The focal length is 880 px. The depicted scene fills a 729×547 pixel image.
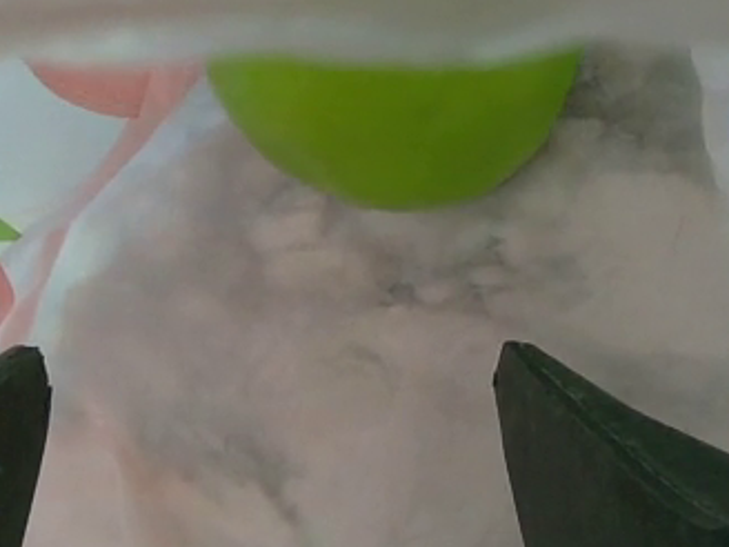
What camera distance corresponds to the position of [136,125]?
0.973 feet

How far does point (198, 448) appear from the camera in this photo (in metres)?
0.24

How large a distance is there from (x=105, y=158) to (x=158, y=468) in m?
0.12

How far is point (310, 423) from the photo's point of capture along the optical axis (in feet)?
0.74

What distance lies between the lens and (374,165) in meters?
0.18

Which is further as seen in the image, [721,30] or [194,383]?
[194,383]

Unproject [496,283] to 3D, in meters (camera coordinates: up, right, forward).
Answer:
(-0.002, 0.031, 0.209)

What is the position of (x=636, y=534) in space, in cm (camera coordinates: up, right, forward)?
(-2.7, 2.8, 9.2)

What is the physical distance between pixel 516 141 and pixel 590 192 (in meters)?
0.03

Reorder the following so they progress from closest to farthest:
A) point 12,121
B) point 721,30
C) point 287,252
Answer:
point 721,30
point 287,252
point 12,121

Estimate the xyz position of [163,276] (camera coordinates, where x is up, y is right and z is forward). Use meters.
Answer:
(-0.001, -0.063, 0.270)

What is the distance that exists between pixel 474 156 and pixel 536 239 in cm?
3.2

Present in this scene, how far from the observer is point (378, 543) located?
0.676 ft

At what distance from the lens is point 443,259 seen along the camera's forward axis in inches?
8.59

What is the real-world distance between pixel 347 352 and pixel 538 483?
102mm

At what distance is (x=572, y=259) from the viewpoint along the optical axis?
0.20 m

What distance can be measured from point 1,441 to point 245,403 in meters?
0.12

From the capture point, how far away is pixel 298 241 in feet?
0.80

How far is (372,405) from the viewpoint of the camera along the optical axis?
21.7 centimetres

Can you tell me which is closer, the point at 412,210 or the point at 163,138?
the point at 412,210

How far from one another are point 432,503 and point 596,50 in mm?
114

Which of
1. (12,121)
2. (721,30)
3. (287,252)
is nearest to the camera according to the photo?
(721,30)

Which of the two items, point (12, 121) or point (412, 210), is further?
point (12, 121)
